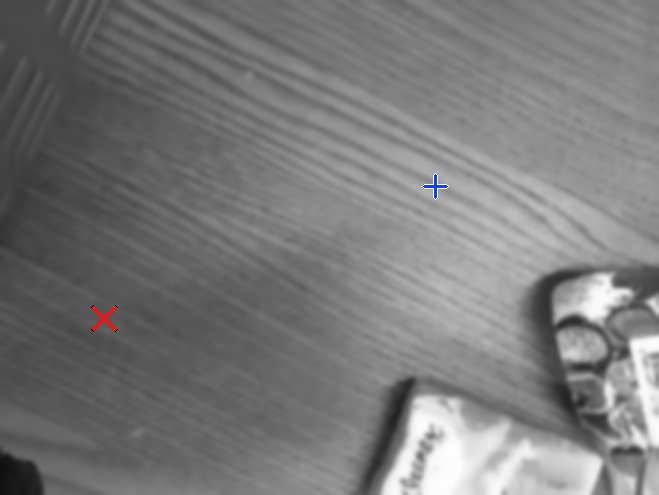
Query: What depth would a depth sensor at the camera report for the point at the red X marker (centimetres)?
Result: 33 cm
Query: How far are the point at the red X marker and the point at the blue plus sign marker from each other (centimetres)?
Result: 13 cm
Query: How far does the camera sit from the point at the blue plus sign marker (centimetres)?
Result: 34 cm
